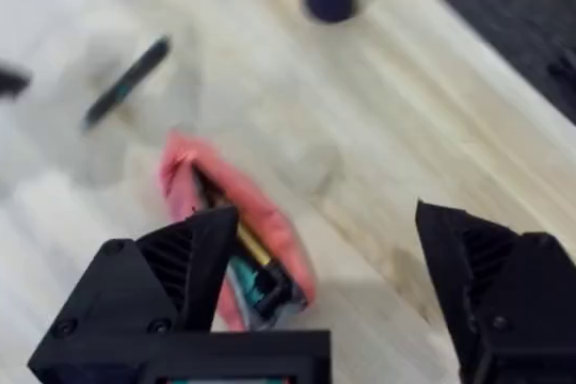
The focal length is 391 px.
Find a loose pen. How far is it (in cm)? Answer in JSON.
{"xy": [128, 79], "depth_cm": 46.9}
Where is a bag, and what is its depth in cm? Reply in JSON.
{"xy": [271, 222], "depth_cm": 38.1}
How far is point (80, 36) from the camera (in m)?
0.48
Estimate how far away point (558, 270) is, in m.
0.12
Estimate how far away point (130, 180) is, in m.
0.45
